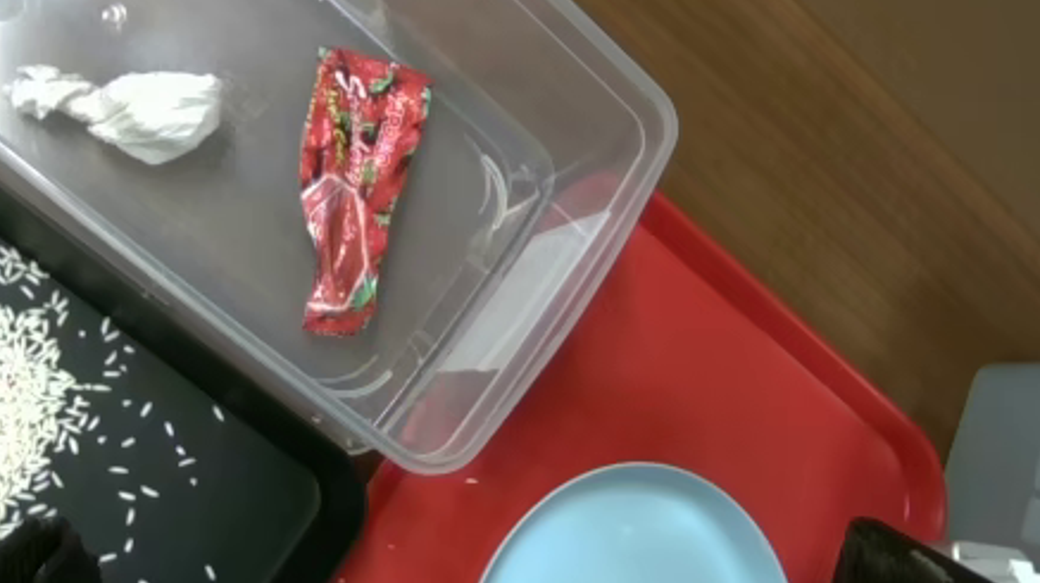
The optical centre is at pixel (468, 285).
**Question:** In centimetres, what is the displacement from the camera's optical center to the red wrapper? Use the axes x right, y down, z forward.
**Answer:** (-4.4, -8.9, 36.3)

